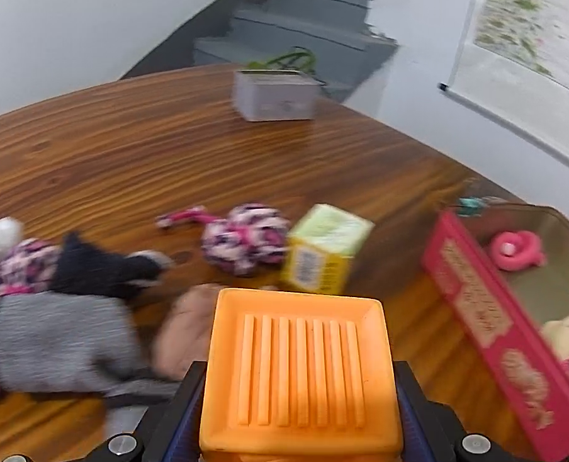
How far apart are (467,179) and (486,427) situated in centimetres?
37.7

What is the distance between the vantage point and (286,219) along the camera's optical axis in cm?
36.0

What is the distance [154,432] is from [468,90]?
1.489m

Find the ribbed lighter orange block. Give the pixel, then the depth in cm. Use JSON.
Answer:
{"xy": [300, 368], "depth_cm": 10.2}

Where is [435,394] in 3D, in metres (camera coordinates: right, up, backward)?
(0.100, -0.106, -0.225)

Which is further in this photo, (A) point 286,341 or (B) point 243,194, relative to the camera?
(B) point 243,194

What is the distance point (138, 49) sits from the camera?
1.675 metres

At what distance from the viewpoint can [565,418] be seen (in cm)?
17.0

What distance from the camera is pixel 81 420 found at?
0.182 metres

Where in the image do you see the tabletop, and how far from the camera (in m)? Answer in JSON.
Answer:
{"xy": [105, 179], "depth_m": 0.381}

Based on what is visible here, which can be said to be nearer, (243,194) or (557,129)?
(243,194)

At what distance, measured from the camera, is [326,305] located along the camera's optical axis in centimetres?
11.8

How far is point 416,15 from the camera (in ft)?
4.322

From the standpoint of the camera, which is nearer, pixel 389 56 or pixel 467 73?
pixel 467 73

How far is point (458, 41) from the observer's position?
1.215m

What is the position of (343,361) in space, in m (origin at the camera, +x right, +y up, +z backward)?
(0.017, -0.037, -0.106)

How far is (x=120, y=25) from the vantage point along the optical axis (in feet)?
5.039

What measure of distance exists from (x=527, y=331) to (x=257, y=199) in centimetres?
26.8

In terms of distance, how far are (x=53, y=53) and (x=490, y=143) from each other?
6.085ft
